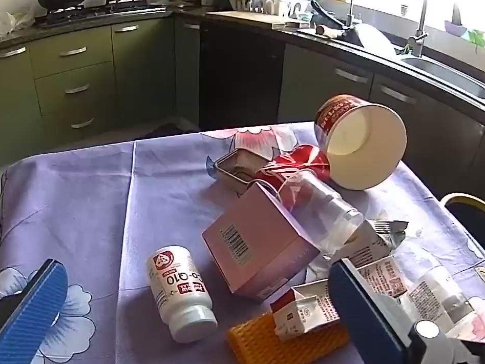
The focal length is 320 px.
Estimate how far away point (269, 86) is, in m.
1.296
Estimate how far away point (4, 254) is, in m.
0.321
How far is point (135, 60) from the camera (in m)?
1.753
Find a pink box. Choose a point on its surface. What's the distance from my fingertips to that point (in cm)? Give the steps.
Where the fingertips would meet: pixel (196, 258), depth: about 13.1 cm
Pink box: pixel (257, 245), depth: about 26.3 cm
Forward = object depth - fingertip depth = 26.3 - 13.1 = 13.2 cm
Right of the fingertips: about 5.2 cm
Down from the fingertips: about 2.5 cm
Distance = sqrt(forward^2 + right^2 + down^2) = sqrt(13.2^2 + 5.2^2 + 2.5^2) = 14.4 cm
